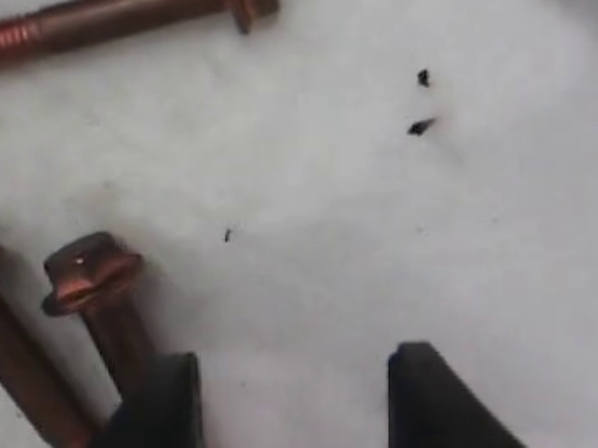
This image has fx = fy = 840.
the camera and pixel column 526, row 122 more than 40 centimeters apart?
No.
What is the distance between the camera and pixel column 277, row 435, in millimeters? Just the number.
181
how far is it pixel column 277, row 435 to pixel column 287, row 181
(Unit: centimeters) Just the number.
5.4
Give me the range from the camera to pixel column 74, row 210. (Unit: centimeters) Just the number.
16.8
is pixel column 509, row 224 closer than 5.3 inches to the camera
No.
